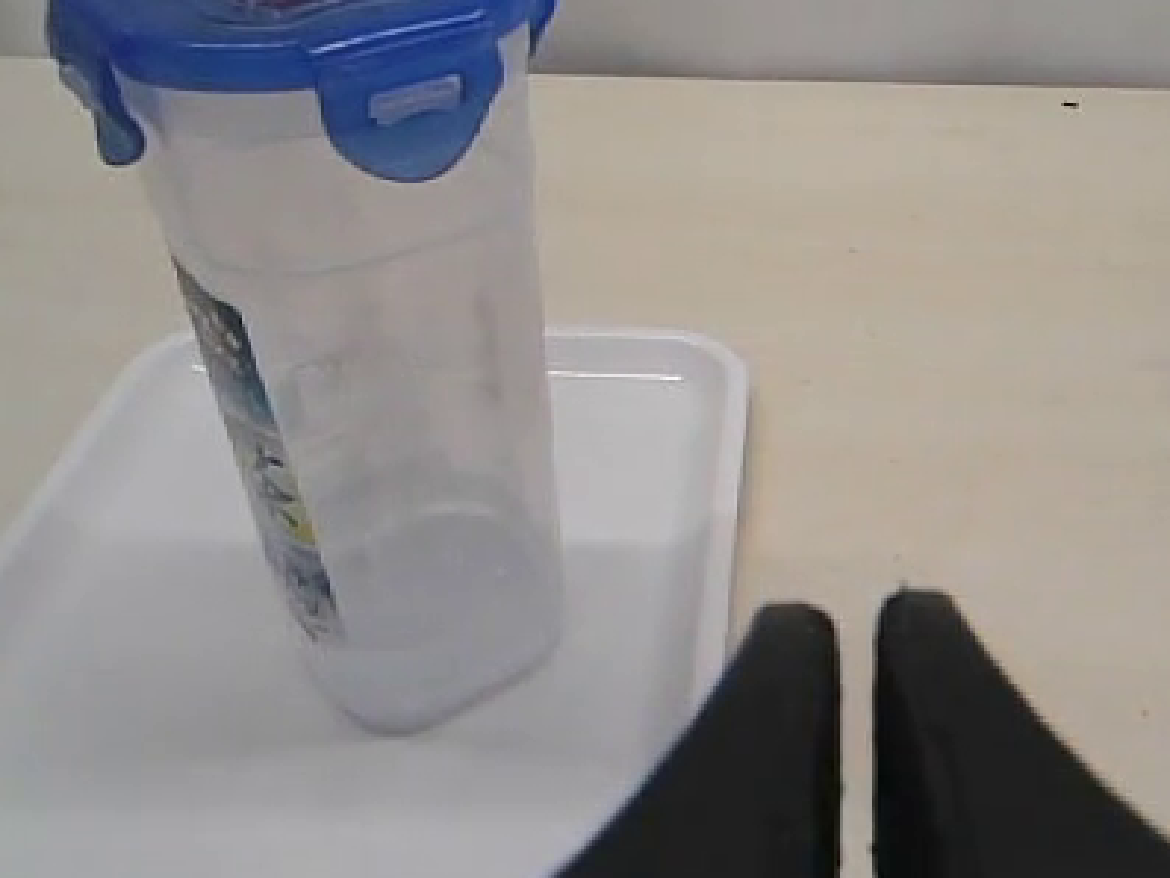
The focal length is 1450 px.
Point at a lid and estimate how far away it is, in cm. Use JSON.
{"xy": [372, 4], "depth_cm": 25.4}
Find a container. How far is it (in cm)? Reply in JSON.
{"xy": [307, 69], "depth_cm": 23.7}
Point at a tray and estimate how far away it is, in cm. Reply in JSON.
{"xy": [142, 864], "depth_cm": 32.8}
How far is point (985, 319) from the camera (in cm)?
52.6
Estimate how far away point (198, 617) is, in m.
0.39
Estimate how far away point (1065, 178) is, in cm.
62.2
